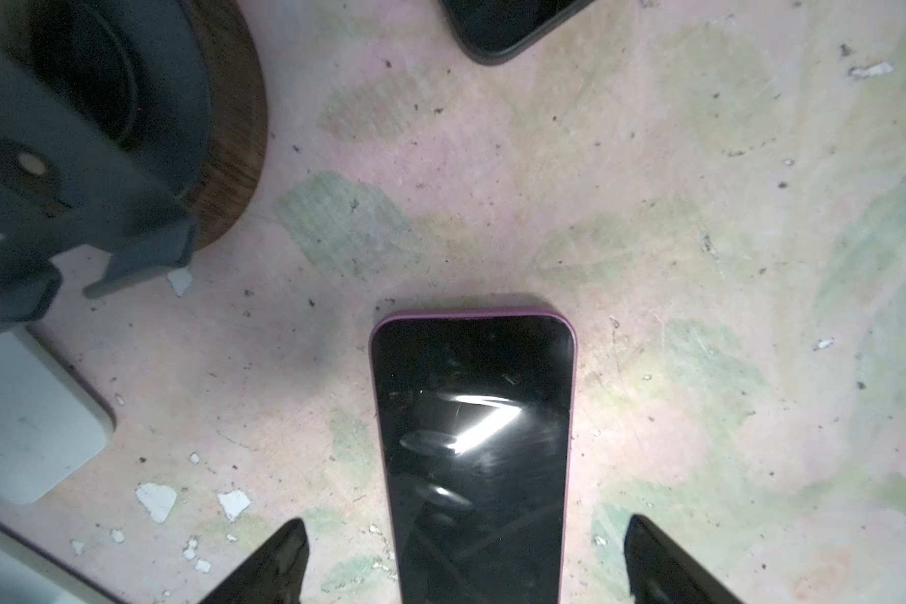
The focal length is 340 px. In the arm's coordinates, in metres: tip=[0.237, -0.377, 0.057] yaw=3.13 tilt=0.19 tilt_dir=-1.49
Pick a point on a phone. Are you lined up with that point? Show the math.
Phone: at (472, 449)
Spot straight below the gripper: (467, 446)
Error right in the picture ≈ 0.002 m
Error up in the picture ≈ -0.002 m
Picture right, in the arm's axes = (cos(yaw), sin(yaw)) = (cos(3.13), sin(3.13)) = (-1.000, 0.012)
Picture up, in the arm's axes = (-sin(yaw), cos(yaw)) = (-0.012, -1.000)
Move = error right · picture right + error up · picture up = 0.002 · (-1.000, 0.012) + (-0.002) · (-0.012, -1.000) = (-0.002, 0.002) m
New position = tip + move = (0.237, -0.377) + (-0.002, 0.002) = (0.235, -0.375) m
Length of the move = √((-0.002)² + 0.002²) = 0.003 m
Lined up (within 0.02 m)? 0.003 < 0.02, so yes
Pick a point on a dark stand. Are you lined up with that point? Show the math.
Dark stand: at (146, 133)
Spot straight below the gripper: (467, 446)
Error right in the picture ≈ -0.089 m
Error up in the picture ≈ 0.098 m
Picture right, in the arm's axes = (cos(yaw), sin(yaw)) = (cos(3.13), sin(3.13)) = (-1.000, 0.012)
Picture up, in the arm's axes = (-sin(yaw), cos(yaw)) = (-0.012, -1.000)
Move = error right · picture right + error up · picture up = -0.089 · (-1.000, 0.012) + 0.098 · (-0.012, -1.000) = (0.088, -0.099) m
New position = tip + move = (0.237, -0.377) + (0.088, -0.099) = (0.325, -0.476) m
Length of the move = √(0.088² + (-0.099)²) = 0.132 m
Lined up (within 0.02 m)? 0.132 ≥ 0.02, so no
